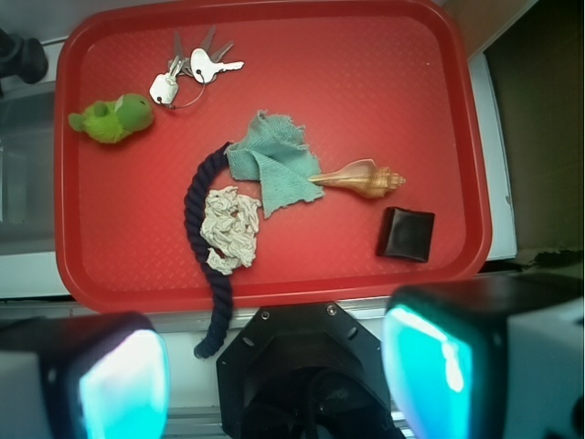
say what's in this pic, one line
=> A red tray holding a bunch of keys, a green toy, a teal cloth, a crumpled whitish wad, a seashell, a small black box and a dark blue rope that hangs over the edge.
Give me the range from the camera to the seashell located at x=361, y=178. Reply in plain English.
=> I'd estimate 26.8 centimetres.
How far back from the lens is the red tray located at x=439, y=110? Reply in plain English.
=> I'd say 29.4 centimetres.
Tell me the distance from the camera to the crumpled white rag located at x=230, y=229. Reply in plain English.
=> Estimated at 26.6 centimetres.
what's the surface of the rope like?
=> It has a twisted, spiral ridged texture along its length.
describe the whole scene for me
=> A red tray with rounded corners is seen from above with a handful of small household items spread over it. Parts of a dark gripper with glowing cyan areas show at the bottom of the view. Around the tray there are pale and grey surfaces, with a darker area on the right.
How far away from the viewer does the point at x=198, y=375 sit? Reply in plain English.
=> The depth is 27.3 centimetres.
